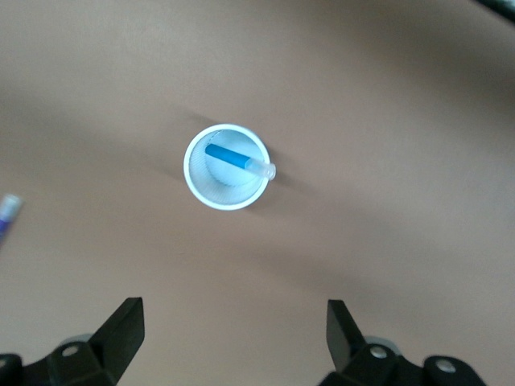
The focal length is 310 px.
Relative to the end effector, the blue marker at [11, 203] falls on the left.
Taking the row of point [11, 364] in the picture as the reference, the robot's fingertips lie above it.
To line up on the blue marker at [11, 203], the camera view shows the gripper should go up.
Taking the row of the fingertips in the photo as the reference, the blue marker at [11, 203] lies above it.
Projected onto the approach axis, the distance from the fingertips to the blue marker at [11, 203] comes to 10.8in.
